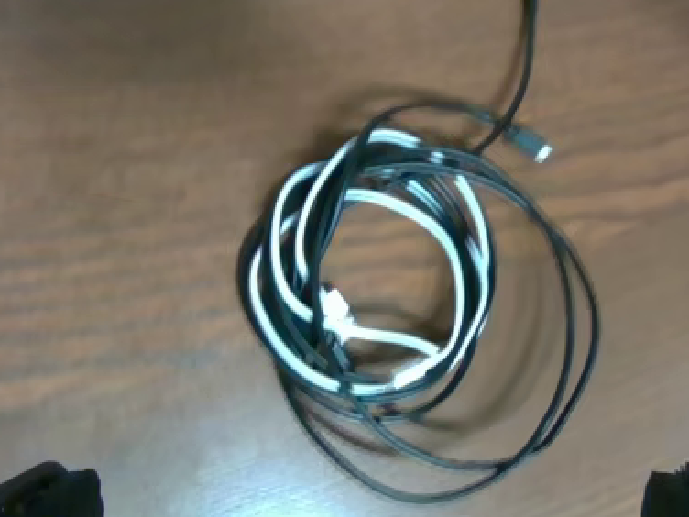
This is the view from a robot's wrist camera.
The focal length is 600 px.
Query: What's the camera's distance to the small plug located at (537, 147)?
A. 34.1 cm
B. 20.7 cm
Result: A. 34.1 cm
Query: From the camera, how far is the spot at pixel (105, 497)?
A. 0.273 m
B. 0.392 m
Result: A. 0.273 m
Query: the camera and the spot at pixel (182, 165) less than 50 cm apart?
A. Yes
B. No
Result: A. Yes
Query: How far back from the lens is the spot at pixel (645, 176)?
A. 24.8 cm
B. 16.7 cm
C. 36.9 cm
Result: C. 36.9 cm
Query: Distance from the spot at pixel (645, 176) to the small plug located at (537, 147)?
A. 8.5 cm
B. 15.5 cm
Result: A. 8.5 cm
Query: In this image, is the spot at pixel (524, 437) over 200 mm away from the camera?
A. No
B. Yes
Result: B. Yes
